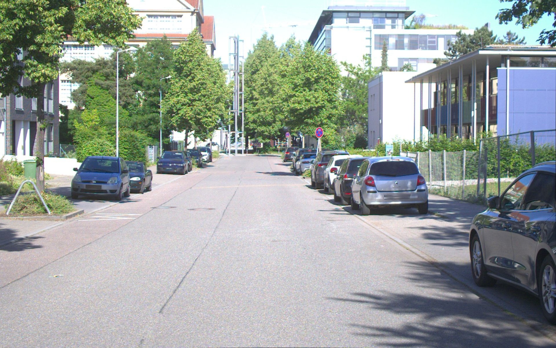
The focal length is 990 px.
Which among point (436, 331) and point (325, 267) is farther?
point (325, 267)

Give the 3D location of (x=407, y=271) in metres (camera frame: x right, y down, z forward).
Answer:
(1.79, 1.36, 13.50)

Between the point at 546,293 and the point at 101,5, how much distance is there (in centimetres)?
1812

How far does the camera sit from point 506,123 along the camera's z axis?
5513 cm

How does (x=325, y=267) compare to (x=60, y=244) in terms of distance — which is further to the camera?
(x=60, y=244)

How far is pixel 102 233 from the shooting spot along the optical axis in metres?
20.2

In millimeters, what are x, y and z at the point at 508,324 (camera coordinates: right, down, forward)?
(2173, 1433, 9275)

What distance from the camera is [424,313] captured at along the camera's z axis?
390 inches

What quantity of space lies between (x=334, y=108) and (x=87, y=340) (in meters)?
49.8

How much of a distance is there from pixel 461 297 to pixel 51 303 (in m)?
4.48

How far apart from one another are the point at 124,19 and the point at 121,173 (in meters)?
9.65

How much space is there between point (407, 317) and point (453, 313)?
24.1 inches

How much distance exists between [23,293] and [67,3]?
1443 cm

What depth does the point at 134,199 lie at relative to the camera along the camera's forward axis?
34.0 m

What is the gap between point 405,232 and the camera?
1995 centimetres

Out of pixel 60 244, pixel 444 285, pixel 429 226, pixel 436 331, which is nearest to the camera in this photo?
pixel 436 331

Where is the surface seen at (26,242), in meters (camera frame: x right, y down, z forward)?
(-4.64, 1.32, 18.47)

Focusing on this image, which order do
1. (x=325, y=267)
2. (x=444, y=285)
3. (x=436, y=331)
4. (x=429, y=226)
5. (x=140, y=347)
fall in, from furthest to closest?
(x=429, y=226) > (x=325, y=267) > (x=444, y=285) > (x=436, y=331) > (x=140, y=347)

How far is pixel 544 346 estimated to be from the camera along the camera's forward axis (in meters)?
8.30

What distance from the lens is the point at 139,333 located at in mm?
8710

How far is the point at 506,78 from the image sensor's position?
5511 centimetres

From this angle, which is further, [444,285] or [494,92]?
[494,92]

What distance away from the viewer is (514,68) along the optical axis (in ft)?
181
